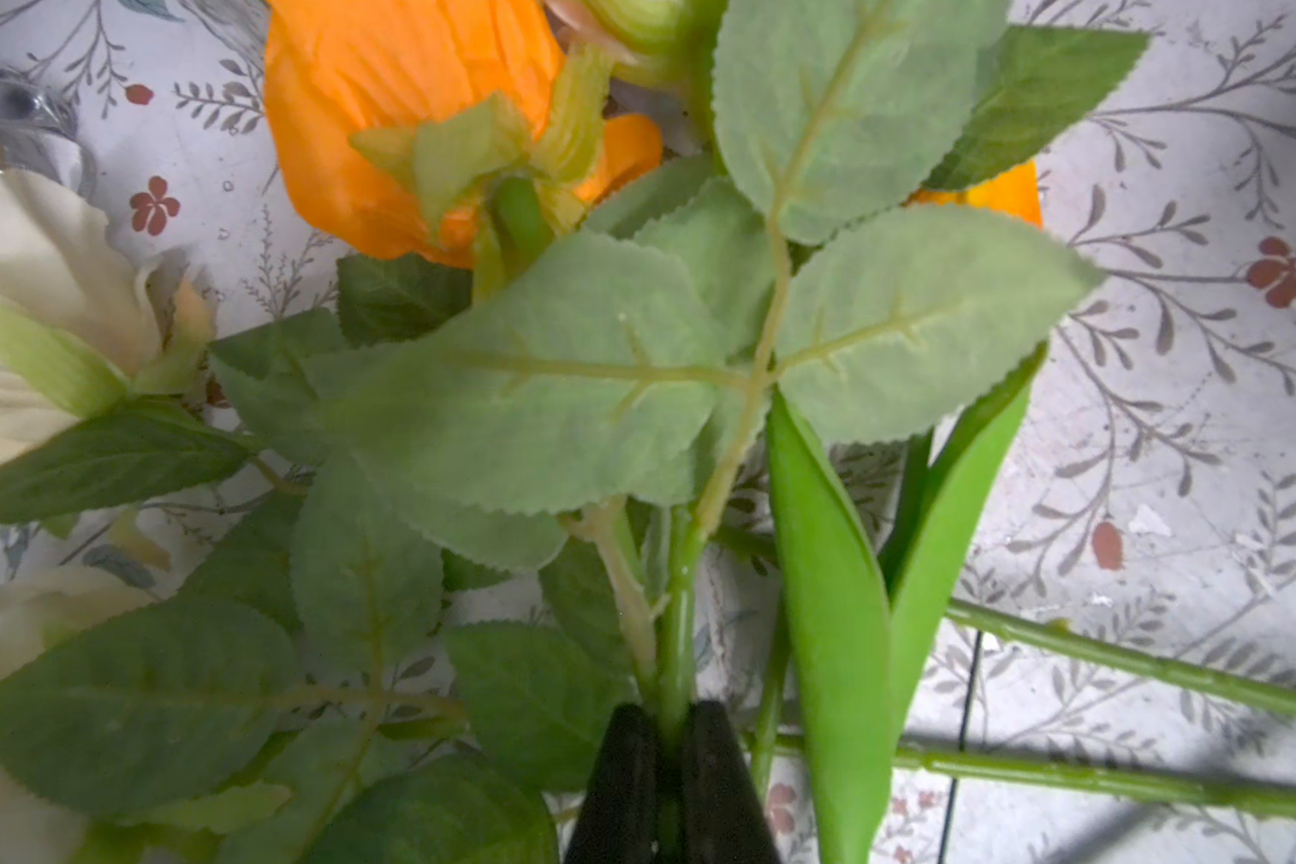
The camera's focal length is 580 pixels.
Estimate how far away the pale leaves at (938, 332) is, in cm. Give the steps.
Actual size ≈ 3.2 cm
Opposite edges: (851, 229), (988, 391)
Apparent size = √((988 - 851)² + (391 - 229)²) = 212 px
Distance from the camera = focal length · actual size / apparent size = 580 · 3.2 / 212 = 8.8 cm
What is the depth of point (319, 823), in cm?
11.9
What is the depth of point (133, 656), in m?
0.126
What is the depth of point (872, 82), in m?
0.087
